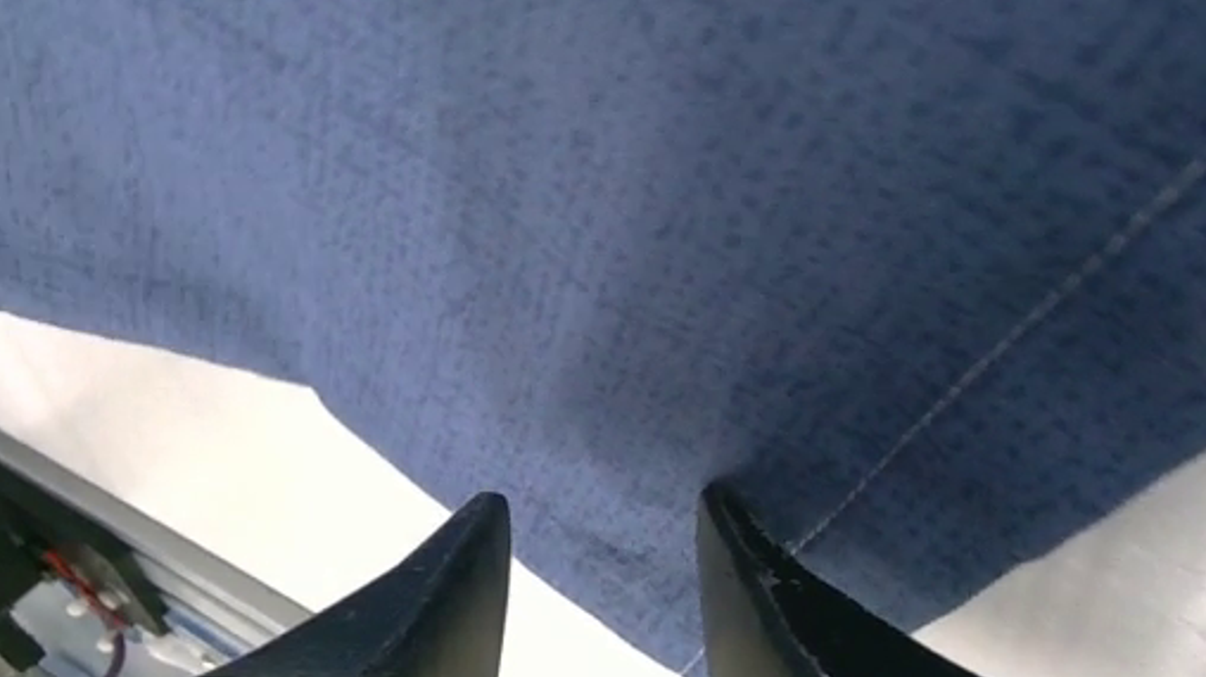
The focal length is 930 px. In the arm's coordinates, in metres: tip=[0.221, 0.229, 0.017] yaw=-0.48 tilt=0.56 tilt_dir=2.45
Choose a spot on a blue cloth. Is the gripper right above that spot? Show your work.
Blue cloth: pixel (635, 148)
Going straight down, the gripper lands at: (628, 471)
Gap right in the picture: about 0.000 m
Gap up in the picture: about 0.060 m
Picture right, in the arm's axes = (cos(yaw), sin(yaw)) = (cos(-0.48), sin(-0.48)) = (0.887, -0.462)
Picture up, in the arm's axes = (-sin(yaw), cos(yaw)) = (0.462, 0.887)
Move = gap right * picture right + gap up * picture up = 0.000 * (0.887, -0.462) + 0.060 * (0.462, 0.887) = (0.028, 0.053) m
Target = tip + move = (0.221, 0.229) + (0.028, 0.053) = (0.249, 0.282) m
Length of the move = sqrt(0.028^2 + 0.053^2) = 0.060 m
Lined up (within 0.02 m)? 0.060 >= 0.02, so no
